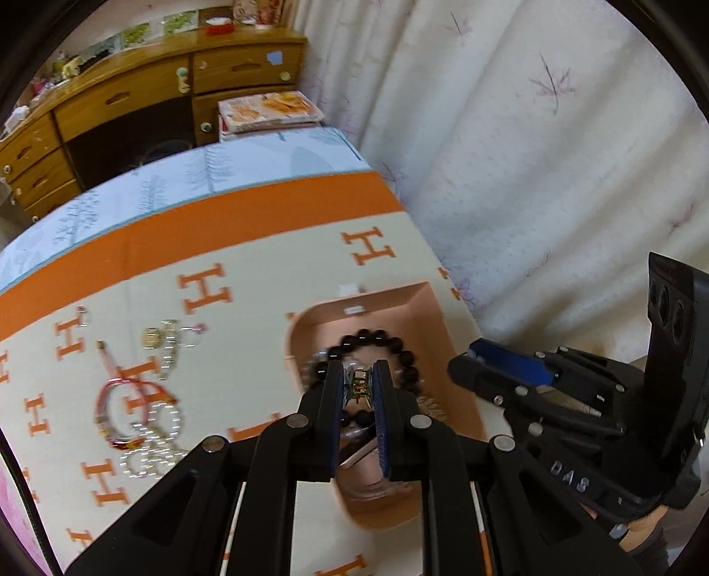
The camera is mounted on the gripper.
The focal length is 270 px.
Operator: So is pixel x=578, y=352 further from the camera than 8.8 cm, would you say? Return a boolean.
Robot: true
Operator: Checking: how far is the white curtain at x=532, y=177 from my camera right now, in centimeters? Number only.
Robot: 25.9
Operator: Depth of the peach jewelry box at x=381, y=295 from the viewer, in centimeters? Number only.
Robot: 22.3
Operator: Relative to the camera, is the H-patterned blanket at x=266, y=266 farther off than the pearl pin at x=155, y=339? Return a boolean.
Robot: true
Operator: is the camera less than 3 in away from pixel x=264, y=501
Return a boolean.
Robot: true
